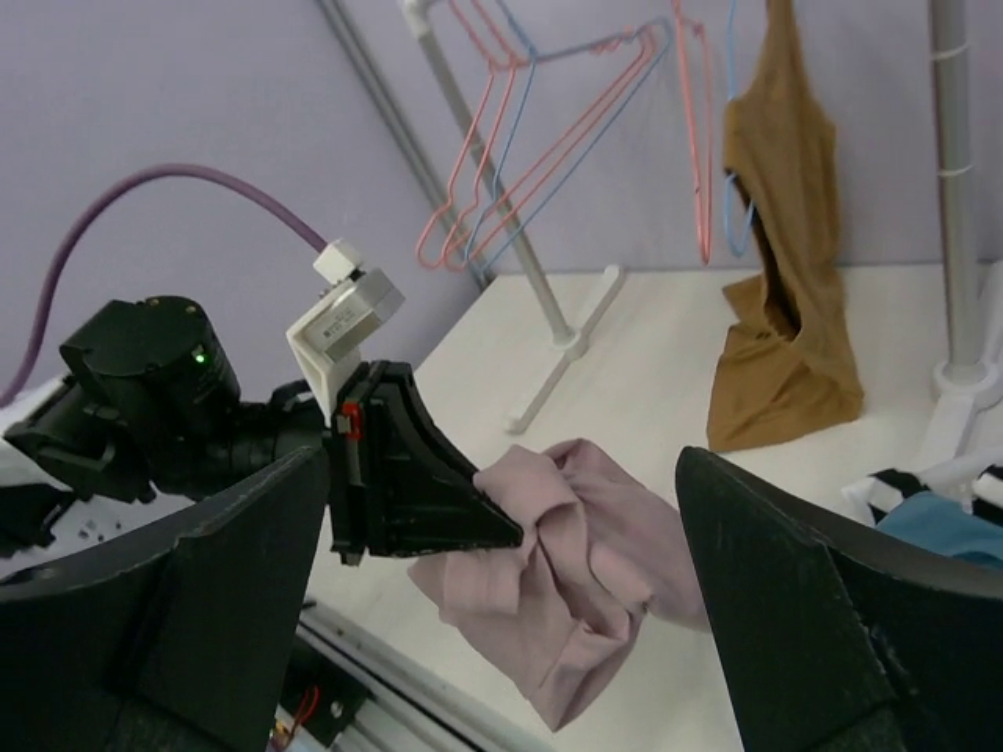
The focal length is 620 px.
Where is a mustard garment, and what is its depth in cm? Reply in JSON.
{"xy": [785, 383], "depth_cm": 72.6}
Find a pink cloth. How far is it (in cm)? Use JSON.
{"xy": [552, 607], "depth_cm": 34.8}
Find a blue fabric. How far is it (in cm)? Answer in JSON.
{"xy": [928, 520], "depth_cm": 40.9}
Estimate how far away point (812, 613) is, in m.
0.086
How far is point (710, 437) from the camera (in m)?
0.719
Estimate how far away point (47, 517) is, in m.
0.477
